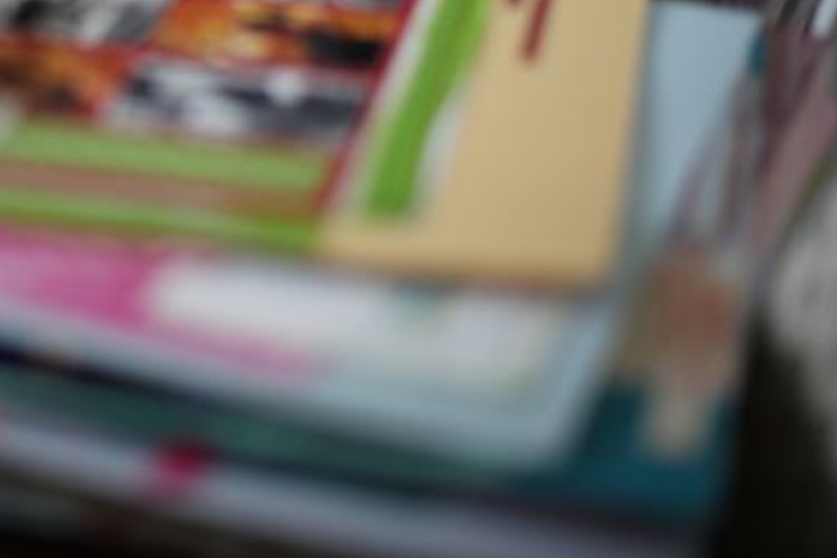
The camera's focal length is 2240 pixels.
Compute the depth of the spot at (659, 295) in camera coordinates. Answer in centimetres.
63.6cm
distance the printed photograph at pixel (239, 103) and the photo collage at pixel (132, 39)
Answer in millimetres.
52mm
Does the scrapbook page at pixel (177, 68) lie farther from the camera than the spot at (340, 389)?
yes
